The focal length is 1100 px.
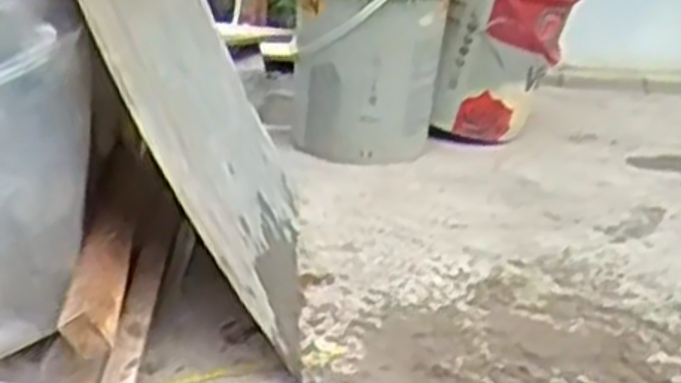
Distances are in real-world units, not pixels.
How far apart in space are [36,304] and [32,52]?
0.946 ft

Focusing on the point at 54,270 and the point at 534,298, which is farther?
the point at 534,298

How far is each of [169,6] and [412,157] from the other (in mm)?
615

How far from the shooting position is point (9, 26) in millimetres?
1072

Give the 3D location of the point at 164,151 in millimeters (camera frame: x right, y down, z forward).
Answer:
(-195, -45, 1212)

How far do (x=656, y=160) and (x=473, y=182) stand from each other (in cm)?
33.6

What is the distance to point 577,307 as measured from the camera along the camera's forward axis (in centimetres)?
144.3

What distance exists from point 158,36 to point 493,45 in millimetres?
674

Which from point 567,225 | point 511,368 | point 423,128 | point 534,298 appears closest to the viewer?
point 511,368

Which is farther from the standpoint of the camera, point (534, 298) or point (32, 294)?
point (534, 298)

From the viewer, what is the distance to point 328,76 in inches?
71.30

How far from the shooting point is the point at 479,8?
70.27 inches

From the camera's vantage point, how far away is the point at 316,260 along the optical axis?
156.2cm

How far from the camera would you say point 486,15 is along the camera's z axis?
178.8cm

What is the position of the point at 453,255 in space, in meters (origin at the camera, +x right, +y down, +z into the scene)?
(0.162, 0.092, 1.595)

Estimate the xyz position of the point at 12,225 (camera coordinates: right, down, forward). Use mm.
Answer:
(-340, 36, 1126)

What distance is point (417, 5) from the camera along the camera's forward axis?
1720 mm

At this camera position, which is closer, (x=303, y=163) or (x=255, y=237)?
(x=255, y=237)

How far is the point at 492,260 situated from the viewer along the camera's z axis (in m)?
1.58

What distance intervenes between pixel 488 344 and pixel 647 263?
13.34 inches

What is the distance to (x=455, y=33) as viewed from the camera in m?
1.82

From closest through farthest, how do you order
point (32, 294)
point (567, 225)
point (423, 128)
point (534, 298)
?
point (32, 294) → point (534, 298) → point (567, 225) → point (423, 128)

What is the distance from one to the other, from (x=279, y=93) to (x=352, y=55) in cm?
26.2
